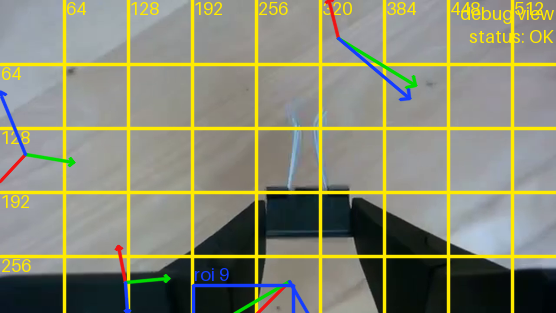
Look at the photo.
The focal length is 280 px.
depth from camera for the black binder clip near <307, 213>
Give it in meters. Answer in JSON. {"value_m": 0.100}
